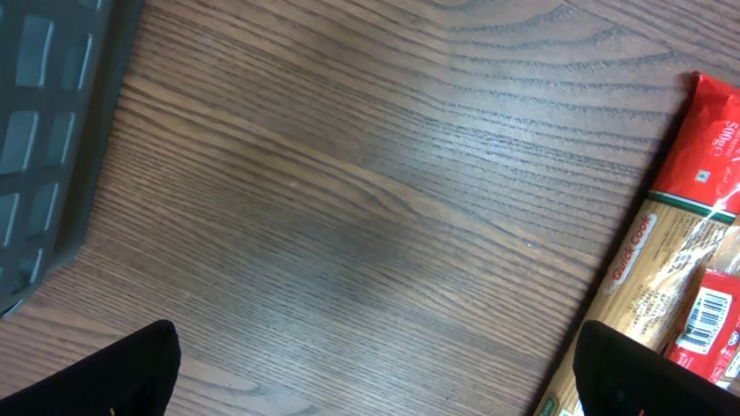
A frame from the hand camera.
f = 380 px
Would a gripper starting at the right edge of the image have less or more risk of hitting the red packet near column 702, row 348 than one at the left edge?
More.
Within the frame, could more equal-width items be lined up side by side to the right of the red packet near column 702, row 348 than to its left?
No.
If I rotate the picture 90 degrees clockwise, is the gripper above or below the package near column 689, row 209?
Above.
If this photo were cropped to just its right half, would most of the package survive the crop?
Yes.
